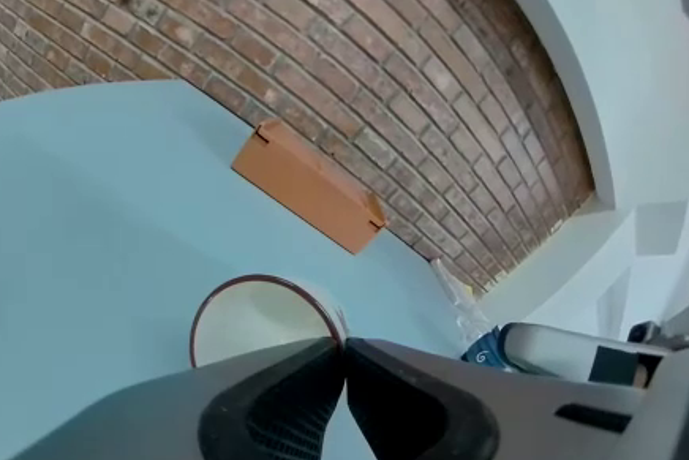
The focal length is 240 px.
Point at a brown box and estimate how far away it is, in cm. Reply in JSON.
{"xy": [275, 158], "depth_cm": 31.5}
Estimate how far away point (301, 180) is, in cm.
33.2
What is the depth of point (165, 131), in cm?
27.1
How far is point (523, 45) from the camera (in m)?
0.431
